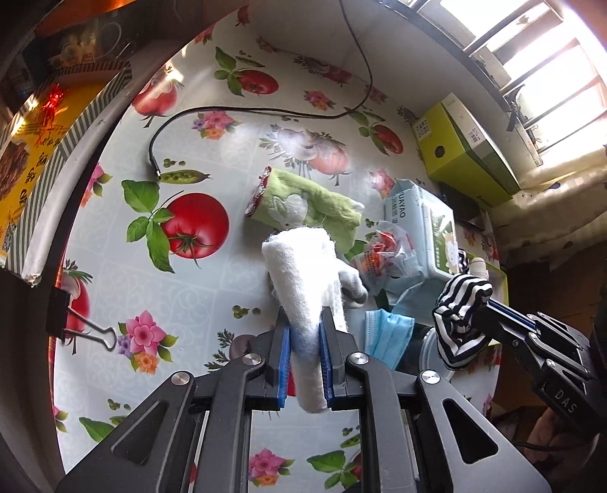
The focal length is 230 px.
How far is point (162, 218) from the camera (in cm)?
19.6
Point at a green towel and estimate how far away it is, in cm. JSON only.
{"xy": [285, 201], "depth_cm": 21.1}
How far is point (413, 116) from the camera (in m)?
0.433
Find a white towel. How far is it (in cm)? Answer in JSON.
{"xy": [302, 262], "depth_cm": 10.6}
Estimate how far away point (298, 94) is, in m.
0.310
